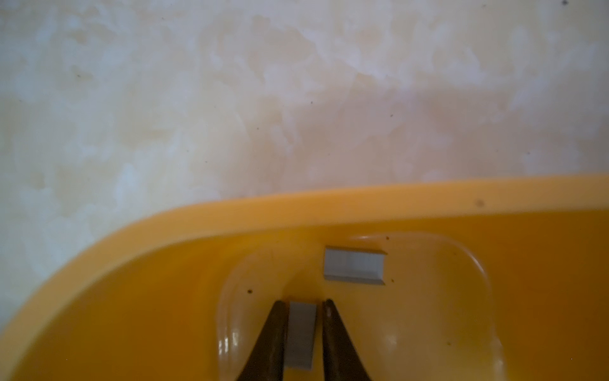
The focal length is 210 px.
finger-to-staple strip at (x=299, y=333) gap: 0.8 centimeters
